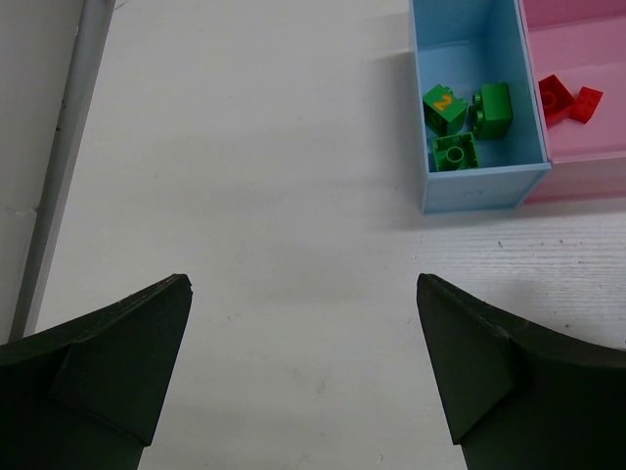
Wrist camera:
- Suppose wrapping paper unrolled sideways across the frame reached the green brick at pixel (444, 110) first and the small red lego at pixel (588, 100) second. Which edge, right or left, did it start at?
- left
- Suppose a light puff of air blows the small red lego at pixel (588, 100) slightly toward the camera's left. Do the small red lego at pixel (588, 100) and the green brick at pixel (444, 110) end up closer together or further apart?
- closer together
